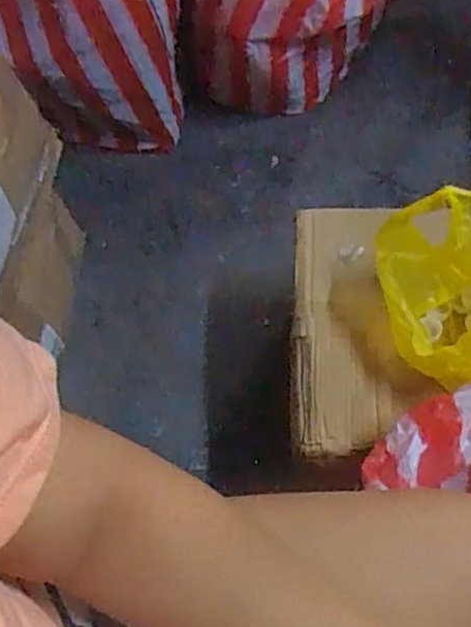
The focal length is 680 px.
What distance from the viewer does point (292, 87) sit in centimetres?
126.5

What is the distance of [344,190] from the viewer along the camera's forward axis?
1.31 metres

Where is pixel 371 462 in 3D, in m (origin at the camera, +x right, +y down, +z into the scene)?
(0.140, 0.153, 0.680)

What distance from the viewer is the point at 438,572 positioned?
414 mm

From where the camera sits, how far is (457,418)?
2.193 feet

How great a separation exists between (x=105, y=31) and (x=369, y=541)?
102.4 cm

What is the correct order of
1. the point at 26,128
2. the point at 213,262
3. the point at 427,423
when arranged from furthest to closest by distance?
the point at 213,262 → the point at 26,128 → the point at 427,423

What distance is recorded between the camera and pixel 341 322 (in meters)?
0.83

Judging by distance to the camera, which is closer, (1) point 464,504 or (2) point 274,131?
(1) point 464,504

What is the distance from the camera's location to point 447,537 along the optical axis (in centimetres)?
43.4

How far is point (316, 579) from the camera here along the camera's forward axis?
1.239 feet

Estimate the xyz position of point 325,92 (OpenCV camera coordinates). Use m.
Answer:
(0.179, -0.432, 1.349)

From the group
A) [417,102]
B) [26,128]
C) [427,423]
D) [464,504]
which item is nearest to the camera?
[464,504]

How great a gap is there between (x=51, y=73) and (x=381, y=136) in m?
0.63

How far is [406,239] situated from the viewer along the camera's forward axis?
2.511ft

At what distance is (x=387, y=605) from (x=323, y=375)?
44.6 centimetres

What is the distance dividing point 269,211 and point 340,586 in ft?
3.18

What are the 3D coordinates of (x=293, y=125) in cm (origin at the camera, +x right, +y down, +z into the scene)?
(11.6, -36.7, 134.9)

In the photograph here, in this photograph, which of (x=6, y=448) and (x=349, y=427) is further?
(x=349, y=427)

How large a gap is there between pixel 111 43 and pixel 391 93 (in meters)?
0.56

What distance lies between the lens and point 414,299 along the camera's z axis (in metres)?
0.82

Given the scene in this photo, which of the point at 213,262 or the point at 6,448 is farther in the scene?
the point at 213,262

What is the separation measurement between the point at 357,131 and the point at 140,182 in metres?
0.44
